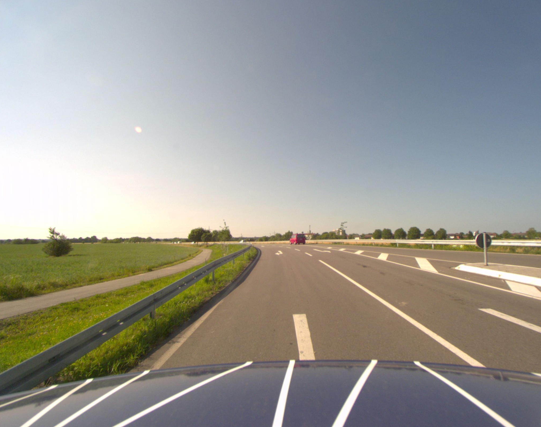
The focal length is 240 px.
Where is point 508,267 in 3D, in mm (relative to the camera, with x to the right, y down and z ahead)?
(9725, 2171, 8803)

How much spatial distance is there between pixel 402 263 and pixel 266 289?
7.93 meters

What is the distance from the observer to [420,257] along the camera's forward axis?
45.0 feet

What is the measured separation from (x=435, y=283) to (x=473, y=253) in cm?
1199

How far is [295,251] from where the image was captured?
22.8 meters

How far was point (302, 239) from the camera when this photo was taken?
42390mm

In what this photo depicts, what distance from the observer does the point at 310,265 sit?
1277cm

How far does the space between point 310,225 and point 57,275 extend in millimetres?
47999

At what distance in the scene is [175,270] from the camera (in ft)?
80.3

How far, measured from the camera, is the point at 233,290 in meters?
7.74

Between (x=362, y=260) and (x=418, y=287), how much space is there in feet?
22.8

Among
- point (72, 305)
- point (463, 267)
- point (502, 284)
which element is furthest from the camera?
point (72, 305)

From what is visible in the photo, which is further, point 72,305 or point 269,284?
point 72,305

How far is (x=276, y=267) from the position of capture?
12.6 metres

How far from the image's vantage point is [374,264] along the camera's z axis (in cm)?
1183

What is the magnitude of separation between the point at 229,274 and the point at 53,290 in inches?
412

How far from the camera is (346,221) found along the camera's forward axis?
145 ft

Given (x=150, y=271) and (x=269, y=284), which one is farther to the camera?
(x=150, y=271)

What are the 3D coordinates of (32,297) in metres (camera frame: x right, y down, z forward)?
(-10.88, 3.93, 11.99)

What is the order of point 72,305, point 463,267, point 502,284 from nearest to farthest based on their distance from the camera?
point 502,284, point 463,267, point 72,305

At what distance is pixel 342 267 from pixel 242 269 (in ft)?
15.9

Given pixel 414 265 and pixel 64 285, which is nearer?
pixel 414 265

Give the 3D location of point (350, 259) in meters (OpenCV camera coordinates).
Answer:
(4.96, 2.82, 14.22)
